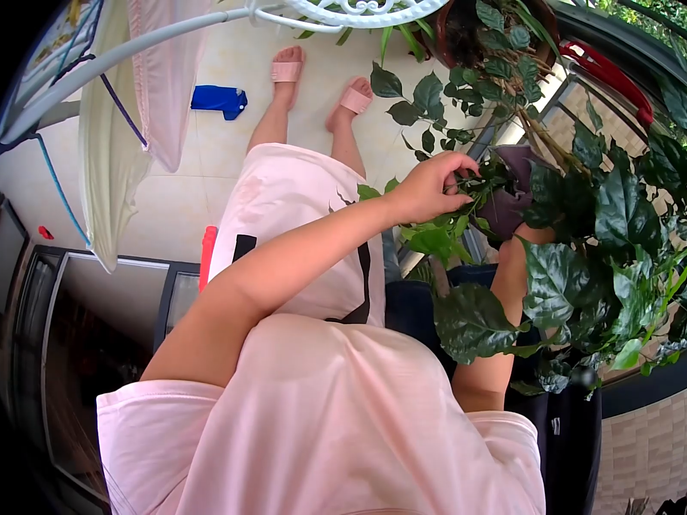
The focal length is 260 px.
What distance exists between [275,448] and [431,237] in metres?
0.217

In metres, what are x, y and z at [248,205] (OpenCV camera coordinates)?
(-0.177, -0.095, 0.456)

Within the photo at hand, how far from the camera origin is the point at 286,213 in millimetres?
490

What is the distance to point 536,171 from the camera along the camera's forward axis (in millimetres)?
198

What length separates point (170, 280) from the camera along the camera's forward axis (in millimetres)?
1470

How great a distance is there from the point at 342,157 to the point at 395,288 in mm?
395

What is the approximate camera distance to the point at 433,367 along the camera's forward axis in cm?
21.3

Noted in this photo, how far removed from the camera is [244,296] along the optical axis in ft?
0.727

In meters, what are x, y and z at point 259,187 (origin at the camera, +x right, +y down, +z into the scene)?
(-0.161, -0.131, 0.469)

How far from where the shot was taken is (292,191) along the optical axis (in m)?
0.510

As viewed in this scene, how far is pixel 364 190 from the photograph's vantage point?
0.353 meters

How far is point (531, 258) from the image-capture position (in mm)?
152

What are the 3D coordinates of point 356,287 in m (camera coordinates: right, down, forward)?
(0.021, 0.048, 0.420)

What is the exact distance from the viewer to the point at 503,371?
11.81 inches
